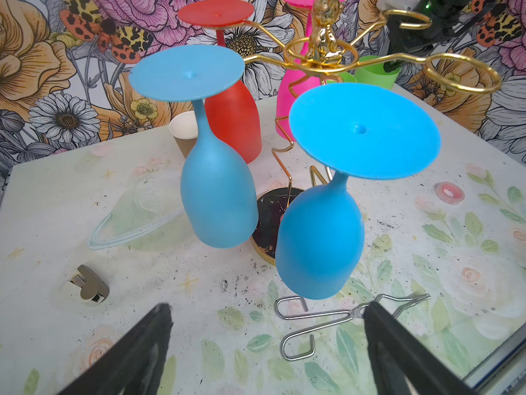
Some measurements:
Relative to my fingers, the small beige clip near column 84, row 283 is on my left.
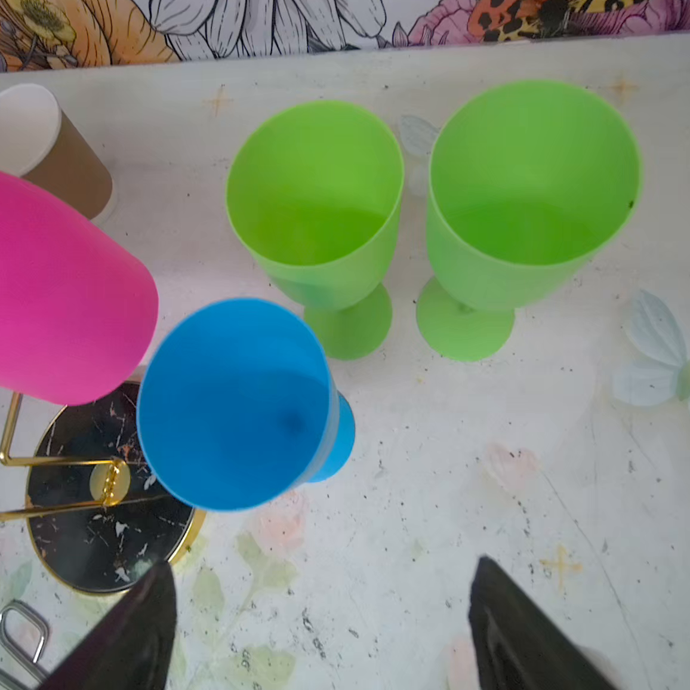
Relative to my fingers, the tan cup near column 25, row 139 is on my left.
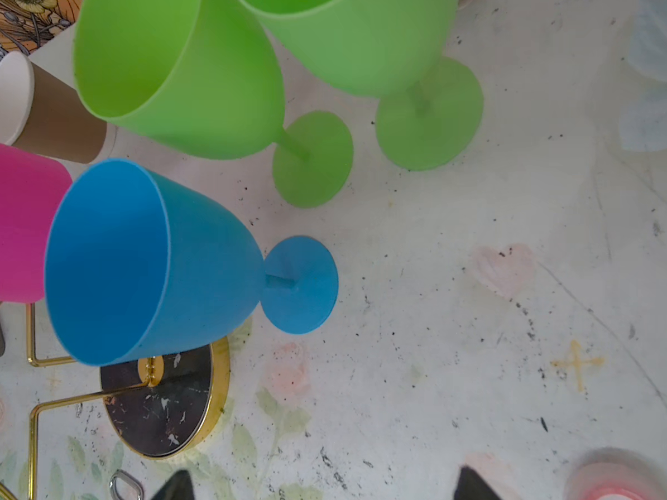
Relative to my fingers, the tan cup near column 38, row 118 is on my left.
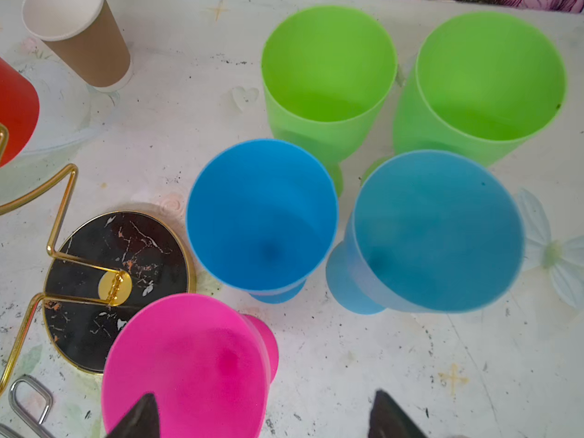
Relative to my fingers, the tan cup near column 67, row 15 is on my left.
